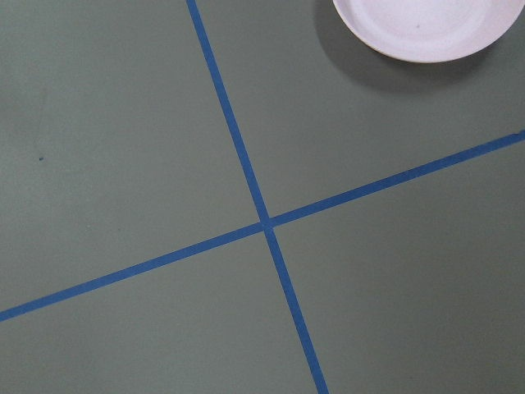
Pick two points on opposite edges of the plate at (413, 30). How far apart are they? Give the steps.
True size ≈ 15.1 cm
Edge pixels: (352, 31), (505, 31)
Size in the image = 505 - 352 = 153 px
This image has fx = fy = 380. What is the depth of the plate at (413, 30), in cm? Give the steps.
Depth = focal length · true size / size in the image = 380 · 15.1 / 153 = 37.5 cm
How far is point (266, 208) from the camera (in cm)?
39.5
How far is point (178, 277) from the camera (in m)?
0.395
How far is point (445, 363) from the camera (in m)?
0.363
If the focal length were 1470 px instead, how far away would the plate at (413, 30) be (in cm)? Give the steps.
Depth = focal length · true size / size in the image = 1470 · 15.1 / 153 = 145.1 cm
